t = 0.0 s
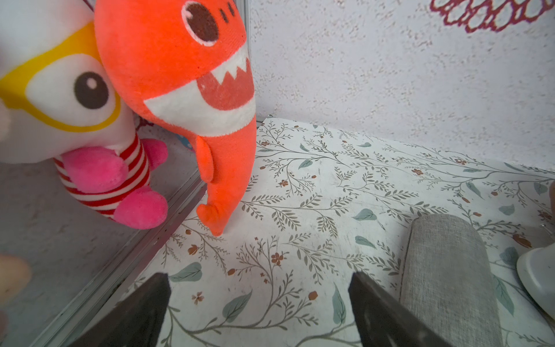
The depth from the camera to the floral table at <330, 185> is 29.5 centimetres.
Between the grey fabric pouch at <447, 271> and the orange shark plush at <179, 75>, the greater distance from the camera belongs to the grey fabric pouch.
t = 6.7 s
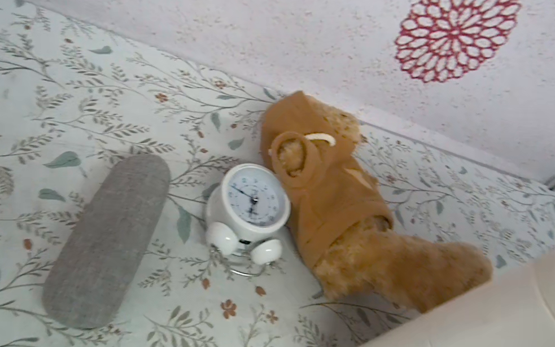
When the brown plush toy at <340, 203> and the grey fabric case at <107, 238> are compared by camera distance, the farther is the brown plush toy.
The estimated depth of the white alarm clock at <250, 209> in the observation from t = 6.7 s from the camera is 37.3 centimetres.
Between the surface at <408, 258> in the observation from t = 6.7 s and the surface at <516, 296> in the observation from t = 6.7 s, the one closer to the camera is the surface at <516, 296> in the observation from t = 6.7 s.
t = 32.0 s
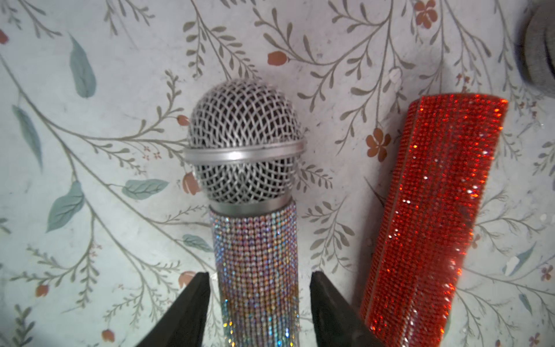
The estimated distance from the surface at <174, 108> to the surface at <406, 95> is 13.8 centimetres.
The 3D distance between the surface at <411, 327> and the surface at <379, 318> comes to 1.5 centimetres.
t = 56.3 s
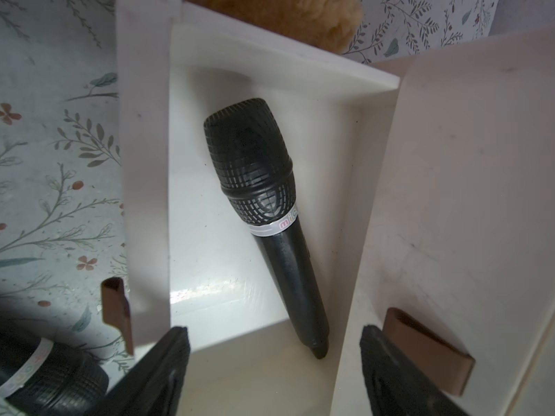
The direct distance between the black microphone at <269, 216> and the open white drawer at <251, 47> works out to 8.3 centimetres.
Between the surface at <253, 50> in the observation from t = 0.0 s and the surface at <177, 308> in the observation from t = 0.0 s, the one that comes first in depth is the surface at <177, 308> in the observation from t = 0.0 s.
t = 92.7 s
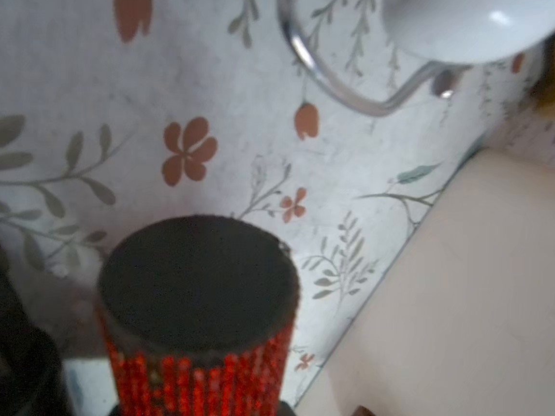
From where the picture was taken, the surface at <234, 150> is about 8.8 centimetres away.
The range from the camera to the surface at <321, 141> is 10.7 centimetres.
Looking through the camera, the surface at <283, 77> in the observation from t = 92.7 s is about 8.9 centimetres away.
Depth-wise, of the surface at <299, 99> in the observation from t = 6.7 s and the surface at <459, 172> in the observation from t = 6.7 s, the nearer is the surface at <299, 99> in the observation from t = 6.7 s.
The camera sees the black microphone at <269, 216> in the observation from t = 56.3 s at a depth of 14.3 centimetres.
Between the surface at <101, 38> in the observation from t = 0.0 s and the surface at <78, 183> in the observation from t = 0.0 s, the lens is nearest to the surface at <101, 38> in the observation from t = 0.0 s.
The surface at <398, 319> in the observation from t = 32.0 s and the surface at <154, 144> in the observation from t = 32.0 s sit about 16.1 centimetres from each other.
